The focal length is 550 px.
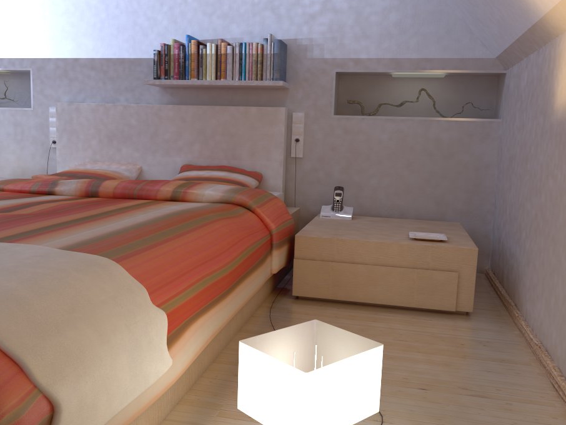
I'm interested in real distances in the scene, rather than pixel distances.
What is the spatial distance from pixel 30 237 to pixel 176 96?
2318 mm

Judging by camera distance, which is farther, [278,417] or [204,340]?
[204,340]

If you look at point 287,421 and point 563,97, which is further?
point 563,97

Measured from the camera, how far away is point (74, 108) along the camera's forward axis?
3.82 meters

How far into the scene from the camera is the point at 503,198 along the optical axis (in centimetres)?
314

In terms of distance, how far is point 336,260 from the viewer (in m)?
2.72

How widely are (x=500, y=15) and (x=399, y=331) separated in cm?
156

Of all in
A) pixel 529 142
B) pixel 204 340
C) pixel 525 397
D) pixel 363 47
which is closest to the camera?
pixel 204 340

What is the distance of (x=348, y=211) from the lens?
337 cm

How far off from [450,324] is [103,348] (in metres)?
1.81

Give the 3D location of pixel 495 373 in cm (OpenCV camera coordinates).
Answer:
(76, 57, 199)

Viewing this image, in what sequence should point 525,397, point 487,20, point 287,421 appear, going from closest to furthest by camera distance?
point 287,421, point 525,397, point 487,20

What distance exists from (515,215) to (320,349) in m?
1.74

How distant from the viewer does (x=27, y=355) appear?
3.03 ft

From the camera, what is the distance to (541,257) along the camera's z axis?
88.6 inches

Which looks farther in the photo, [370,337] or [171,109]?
[171,109]

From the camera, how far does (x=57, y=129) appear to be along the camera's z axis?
12.7ft

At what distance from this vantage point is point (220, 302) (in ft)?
5.92

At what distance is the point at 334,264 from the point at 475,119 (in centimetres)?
140

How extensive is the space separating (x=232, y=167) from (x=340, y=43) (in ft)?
3.40

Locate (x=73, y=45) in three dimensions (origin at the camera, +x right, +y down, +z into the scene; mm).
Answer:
(-1478, -1174, 3874)

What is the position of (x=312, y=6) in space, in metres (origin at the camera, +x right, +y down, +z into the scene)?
(0.19, -1.30, 3.50)

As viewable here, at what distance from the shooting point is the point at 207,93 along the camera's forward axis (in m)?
3.72
